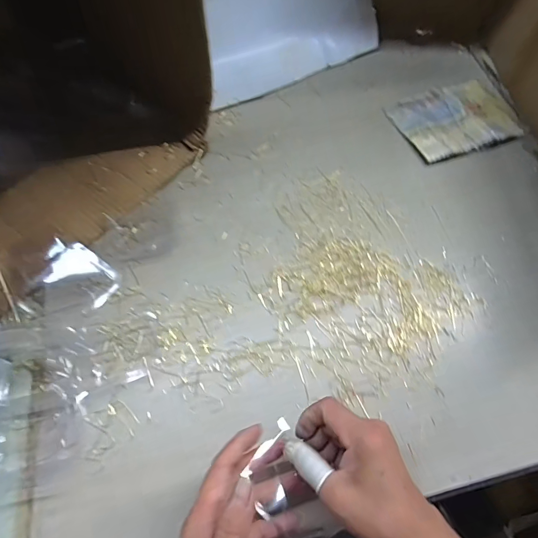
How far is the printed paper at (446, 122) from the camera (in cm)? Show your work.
Endpoints: (403, 135), (508, 104)
Real size ≈ 17.6 cm
Size in the image = √((508 - 403)² + (135 - 104)²) = 109 px
Focal length ≈ 360 px
Depth = focal length × real size / size in the image = 360 × 17.6 / 109 = 58.1 cm
